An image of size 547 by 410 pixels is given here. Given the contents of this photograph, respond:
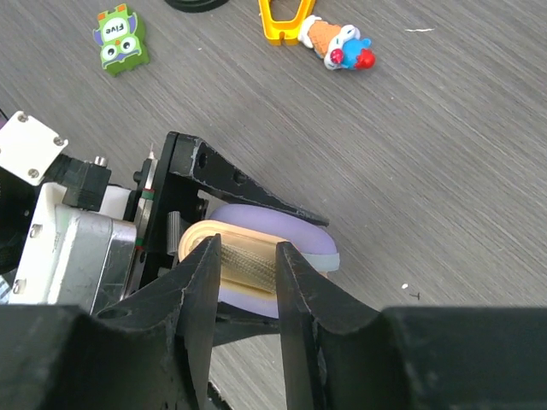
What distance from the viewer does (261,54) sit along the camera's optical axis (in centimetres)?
38.0

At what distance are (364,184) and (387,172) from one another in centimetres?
2.3

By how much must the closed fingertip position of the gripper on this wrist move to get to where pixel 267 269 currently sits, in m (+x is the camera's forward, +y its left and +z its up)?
(0.012, -0.008, -0.011)

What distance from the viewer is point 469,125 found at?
1.108ft

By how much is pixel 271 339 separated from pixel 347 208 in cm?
13.9

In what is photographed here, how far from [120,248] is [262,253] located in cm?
5.9

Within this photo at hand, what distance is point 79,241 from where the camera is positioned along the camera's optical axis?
0.130 m

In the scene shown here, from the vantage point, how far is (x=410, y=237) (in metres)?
0.332

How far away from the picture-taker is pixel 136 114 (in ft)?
1.294

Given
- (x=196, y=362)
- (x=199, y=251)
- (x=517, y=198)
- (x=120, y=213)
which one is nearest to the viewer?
(x=196, y=362)

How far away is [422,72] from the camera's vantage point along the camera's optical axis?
0.351 m

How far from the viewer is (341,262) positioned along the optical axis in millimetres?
338

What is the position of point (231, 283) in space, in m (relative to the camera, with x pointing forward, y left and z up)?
(0.164, 0.019, -0.035)

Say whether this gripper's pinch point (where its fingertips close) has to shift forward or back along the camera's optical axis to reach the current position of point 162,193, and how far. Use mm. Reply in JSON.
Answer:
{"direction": "forward", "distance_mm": 31}

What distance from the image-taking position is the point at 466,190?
1.083 feet

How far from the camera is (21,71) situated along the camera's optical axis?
0.428m

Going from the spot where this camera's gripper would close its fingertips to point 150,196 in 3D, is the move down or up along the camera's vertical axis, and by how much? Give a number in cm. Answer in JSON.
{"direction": "up", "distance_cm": 2.1}

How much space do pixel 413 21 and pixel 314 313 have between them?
0.368m

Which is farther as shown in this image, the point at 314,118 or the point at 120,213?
the point at 314,118

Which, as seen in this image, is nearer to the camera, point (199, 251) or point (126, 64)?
point (199, 251)

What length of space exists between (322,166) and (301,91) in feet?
0.262

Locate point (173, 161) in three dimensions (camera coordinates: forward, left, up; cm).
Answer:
(18.3, 5.1, 2.2)

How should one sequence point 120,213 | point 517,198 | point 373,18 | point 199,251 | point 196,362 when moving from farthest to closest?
1. point 373,18
2. point 517,198
3. point 120,213
4. point 199,251
5. point 196,362

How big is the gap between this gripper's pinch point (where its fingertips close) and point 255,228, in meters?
0.033

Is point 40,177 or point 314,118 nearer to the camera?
point 40,177

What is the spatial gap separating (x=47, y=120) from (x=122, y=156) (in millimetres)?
111

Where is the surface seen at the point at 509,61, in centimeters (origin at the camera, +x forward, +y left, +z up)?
(34.0, -21.1, 12.9)
